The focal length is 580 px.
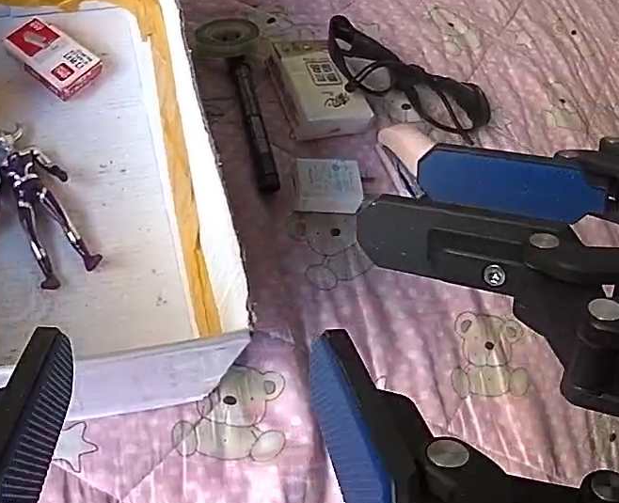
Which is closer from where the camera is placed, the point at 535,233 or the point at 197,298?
the point at 535,233

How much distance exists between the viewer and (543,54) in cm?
52.1

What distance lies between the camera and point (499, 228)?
132 mm

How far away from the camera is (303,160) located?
0.37 metres

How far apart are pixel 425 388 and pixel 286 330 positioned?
95mm

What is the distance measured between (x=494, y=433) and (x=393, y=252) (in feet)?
0.81

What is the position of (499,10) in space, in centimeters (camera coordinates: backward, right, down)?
(-53.2, 20.4, -23.5)

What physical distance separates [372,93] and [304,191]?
104 mm

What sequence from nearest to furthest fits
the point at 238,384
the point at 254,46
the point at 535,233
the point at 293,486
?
1. the point at 535,233
2. the point at 293,486
3. the point at 238,384
4. the point at 254,46

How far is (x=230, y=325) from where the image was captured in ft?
0.76

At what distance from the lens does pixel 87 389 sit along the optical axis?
0.702 ft

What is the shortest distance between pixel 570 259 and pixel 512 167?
62mm

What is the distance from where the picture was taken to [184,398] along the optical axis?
285mm

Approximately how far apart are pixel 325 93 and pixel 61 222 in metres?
0.20

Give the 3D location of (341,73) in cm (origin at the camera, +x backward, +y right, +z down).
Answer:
(-39.8, 2.6, -12.5)

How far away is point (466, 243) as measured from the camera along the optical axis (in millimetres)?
136

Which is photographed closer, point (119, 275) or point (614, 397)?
point (614, 397)

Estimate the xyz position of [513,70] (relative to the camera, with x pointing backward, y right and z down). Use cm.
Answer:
(-49.5, 19.4, -16.0)

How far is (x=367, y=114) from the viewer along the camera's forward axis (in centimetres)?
39.4

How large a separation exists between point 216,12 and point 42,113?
16.6 centimetres

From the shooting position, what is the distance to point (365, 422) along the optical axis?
0.315ft

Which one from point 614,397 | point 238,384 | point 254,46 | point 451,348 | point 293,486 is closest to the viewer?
point 614,397
